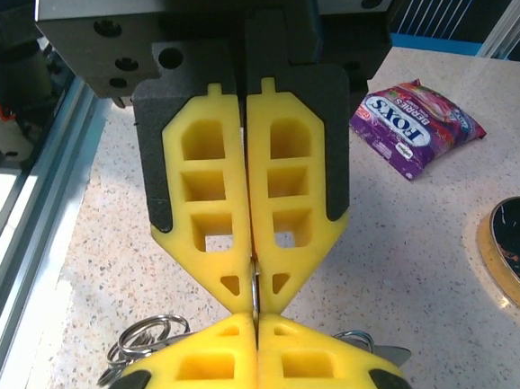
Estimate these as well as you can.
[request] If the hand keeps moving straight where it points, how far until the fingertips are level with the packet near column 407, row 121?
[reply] 36.6 cm ahead.
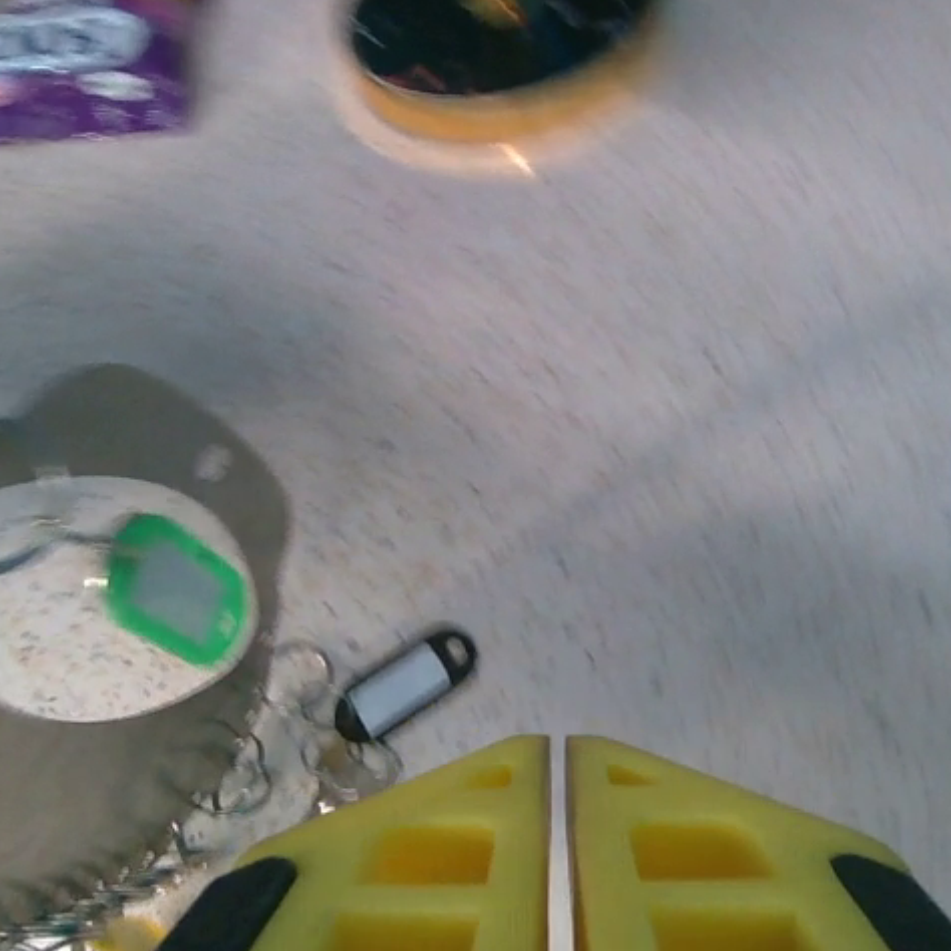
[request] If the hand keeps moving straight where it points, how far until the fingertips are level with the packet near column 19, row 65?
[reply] 35.6 cm ahead.
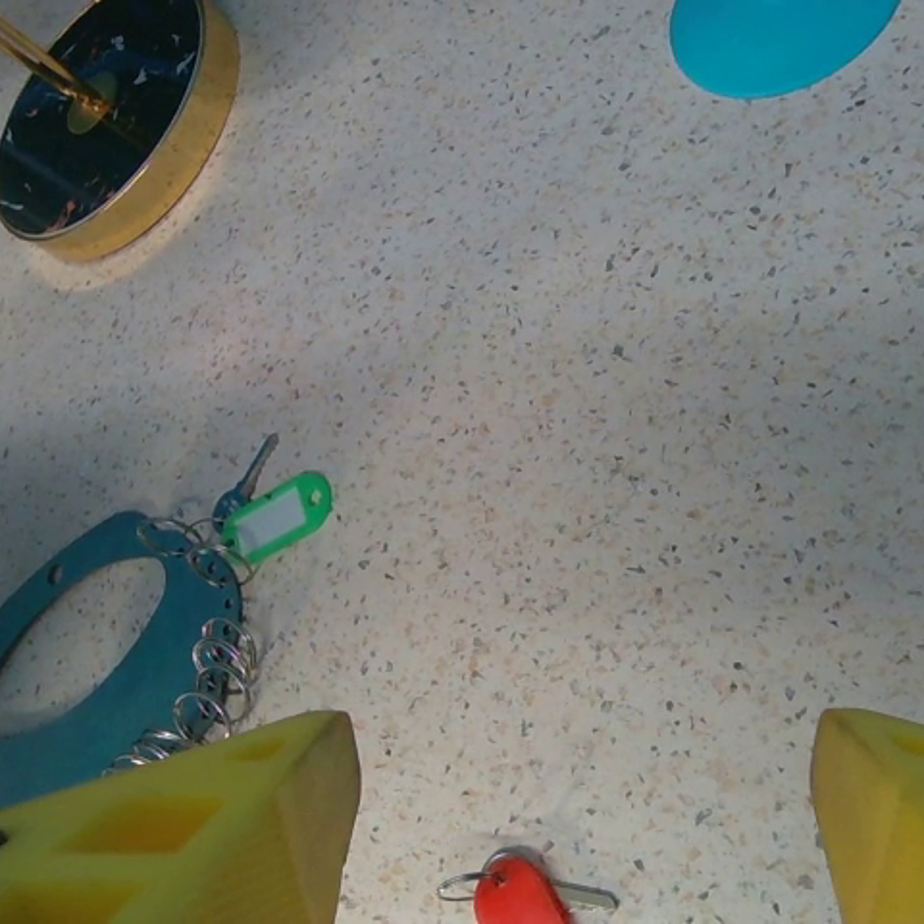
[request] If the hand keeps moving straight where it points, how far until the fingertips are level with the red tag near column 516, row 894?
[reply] 5.9 cm ahead.
